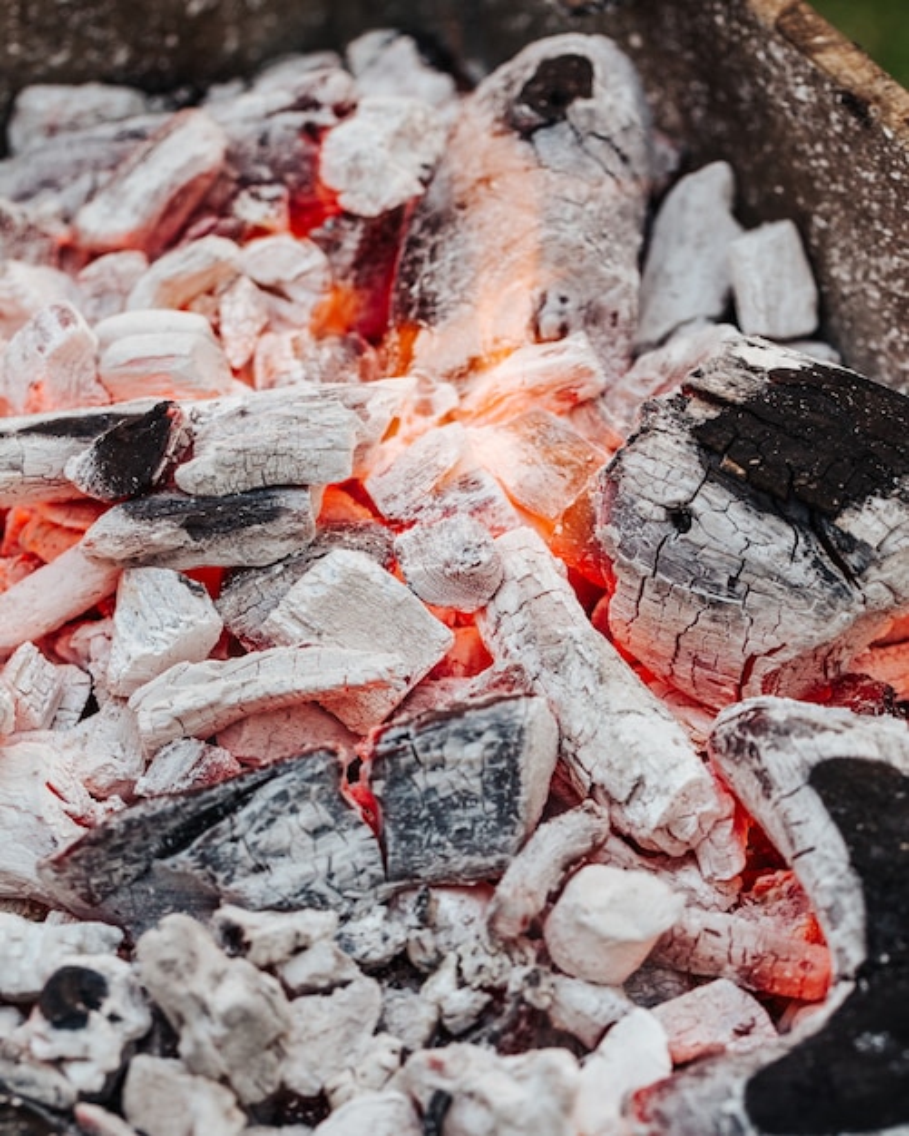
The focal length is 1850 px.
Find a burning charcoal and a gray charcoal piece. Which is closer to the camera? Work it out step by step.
Burning charcoal: at (534, 213), depth ≈ 61.9 cm
Gray charcoal piece: at (227, 850), depth ≈ 47.1 cm
Depths: 47.1 < 61.9
Answer: gray charcoal piece
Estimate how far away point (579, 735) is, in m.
0.497
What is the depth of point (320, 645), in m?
0.521
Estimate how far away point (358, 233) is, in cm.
65.2
